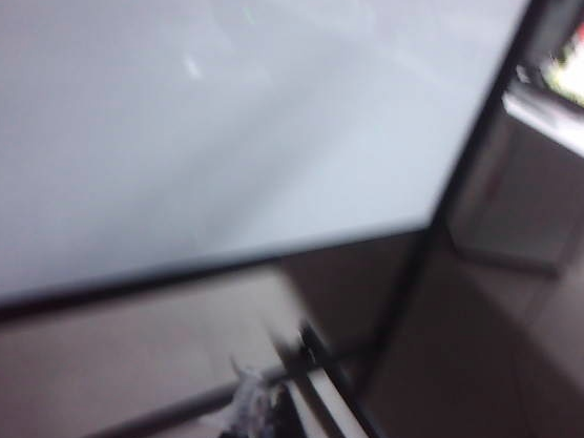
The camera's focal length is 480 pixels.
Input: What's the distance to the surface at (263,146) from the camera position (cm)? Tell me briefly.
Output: Approximately 58.2 cm.
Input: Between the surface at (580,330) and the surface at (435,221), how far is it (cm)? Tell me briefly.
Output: Roughly 123.8 cm in a straight line.
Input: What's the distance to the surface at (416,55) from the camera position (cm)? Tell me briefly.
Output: 61.1 cm, roughly.
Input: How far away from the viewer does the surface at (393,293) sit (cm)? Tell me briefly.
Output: I'd say 99.2 cm.
